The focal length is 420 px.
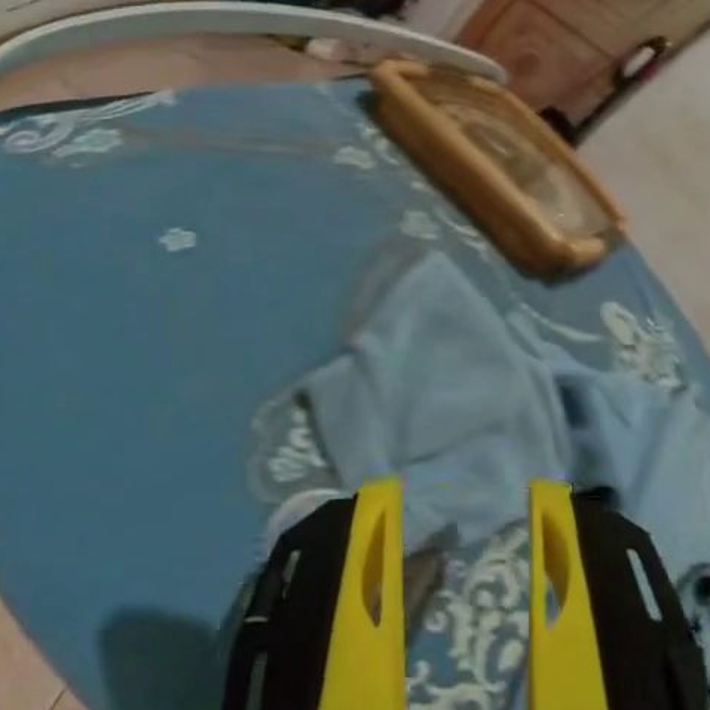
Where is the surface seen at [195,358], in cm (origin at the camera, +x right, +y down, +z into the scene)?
(-9.0, -0.2, 23.6)

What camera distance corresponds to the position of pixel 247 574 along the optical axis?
175mm

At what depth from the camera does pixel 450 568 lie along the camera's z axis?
18.7cm

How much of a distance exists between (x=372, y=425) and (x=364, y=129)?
38.6 cm

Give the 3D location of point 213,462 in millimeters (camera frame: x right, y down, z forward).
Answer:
(-73, 49, 204)

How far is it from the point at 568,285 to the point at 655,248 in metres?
1.700

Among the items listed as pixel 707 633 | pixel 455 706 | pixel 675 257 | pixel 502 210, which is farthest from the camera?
pixel 675 257

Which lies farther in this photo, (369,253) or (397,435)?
(369,253)

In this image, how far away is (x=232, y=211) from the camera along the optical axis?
0.317 metres

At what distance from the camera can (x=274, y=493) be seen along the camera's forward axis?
8.00 inches

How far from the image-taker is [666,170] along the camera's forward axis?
1.471 metres

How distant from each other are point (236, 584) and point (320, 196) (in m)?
0.304

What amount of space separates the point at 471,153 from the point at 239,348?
32.1 centimetres

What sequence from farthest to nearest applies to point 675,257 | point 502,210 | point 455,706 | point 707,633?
1. point 675,257
2. point 502,210
3. point 707,633
4. point 455,706

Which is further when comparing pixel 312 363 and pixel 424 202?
pixel 424 202

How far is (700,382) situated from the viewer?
47.3cm

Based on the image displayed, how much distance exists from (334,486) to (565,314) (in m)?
0.303

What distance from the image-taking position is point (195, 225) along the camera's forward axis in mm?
298

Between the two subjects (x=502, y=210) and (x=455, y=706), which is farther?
(x=502, y=210)

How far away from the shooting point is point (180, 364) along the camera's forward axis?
0.231m

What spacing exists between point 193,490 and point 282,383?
0.078 m

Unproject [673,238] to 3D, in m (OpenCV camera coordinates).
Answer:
(1.355, -0.644, 1.555)

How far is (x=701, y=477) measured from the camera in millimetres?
342
